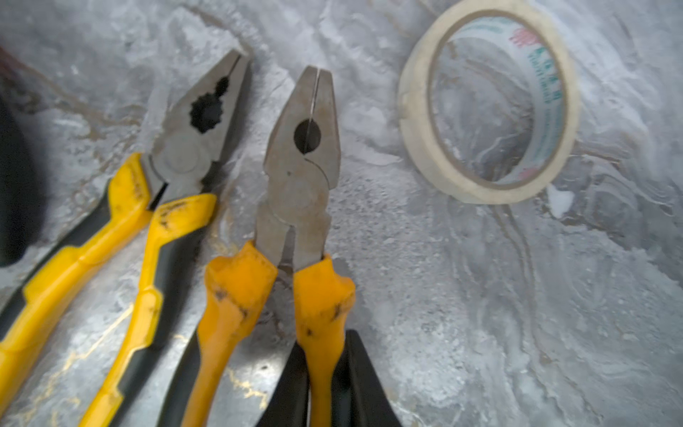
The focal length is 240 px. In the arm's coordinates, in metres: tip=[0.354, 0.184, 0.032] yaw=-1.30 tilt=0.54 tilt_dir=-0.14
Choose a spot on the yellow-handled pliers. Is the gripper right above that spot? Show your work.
Yellow-handled pliers: at (185, 148)
Spot straight below the gripper: (332, 345)
Error right in the picture ≈ -0.056 m
Error up in the picture ≈ 0.072 m
Picture right, in the arm's axes = (cos(yaw), sin(yaw)) = (cos(-1.30), sin(-1.30)) = (0.267, -0.964)
Picture up, in the arm's axes = (-sin(yaw), cos(yaw)) = (0.964, 0.267)
Move = error right * picture right + error up * picture up = -0.056 * (0.267, -0.964) + 0.072 * (0.964, 0.267) = (0.054, 0.073) m
Goal = tip + move = (0.354, 0.184) + (0.054, 0.073) = (0.408, 0.257) m
Distance to move = sqrt(0.054^2 + 0.073^2) = 0.091 m
Lined up (within 0.02 m)? 0.091 >= 0.02, so no
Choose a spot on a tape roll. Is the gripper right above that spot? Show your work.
Tape roll: at (488, 103)
Spot straight below the gripper: (332, 345)
Error right in the picture ≈ 0.096 m
Error up in the picture ≈ 0.109 m
Picture right, in the arm's axes = (cos(yaw), sin(yaw)) = (cos(-1.30), sin(-1.30)) = (0.267, -0.964)
Picture up, in the arm's axes = (-sin(yaw), cos(yaw)) = (0.964, 0.267)
Move = error right * picture right + error up * picture up = 0.096 * (0.267, -0.964) + 0.109 * (0.964, 0.267) = (0.131, -0.063) m
Goal = tip + move = (0.354, 0.184) + (0.131, -0.063) = (0.485, 0.121) m
Distance to move = sqrt(0.131^2 + (-0.063)^2) = 0.145 m
Lined up (within 0.02 m)? 0.145 >= 0.02, so no
